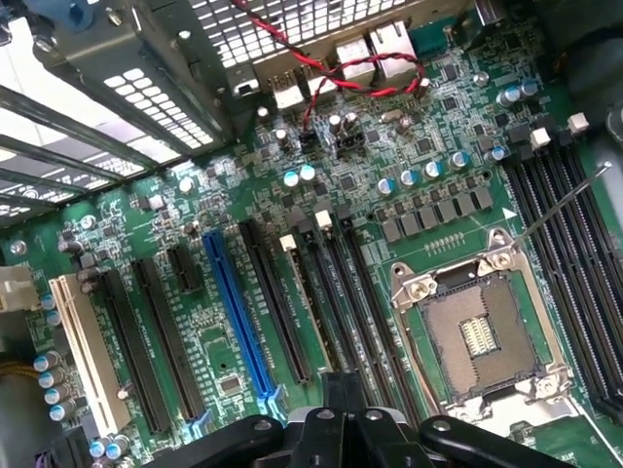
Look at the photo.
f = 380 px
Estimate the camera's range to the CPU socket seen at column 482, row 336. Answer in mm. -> About 205 mm from the camera.
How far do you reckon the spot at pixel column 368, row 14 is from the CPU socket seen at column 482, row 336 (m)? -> Approximately 0.171 m.
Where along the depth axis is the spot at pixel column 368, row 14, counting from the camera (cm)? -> It's 17.1 cm away.
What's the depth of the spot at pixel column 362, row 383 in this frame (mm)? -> About 203 mm from the camera.
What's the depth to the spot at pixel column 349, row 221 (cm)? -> Close to 19.4 cm.
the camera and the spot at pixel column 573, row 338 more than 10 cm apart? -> yes
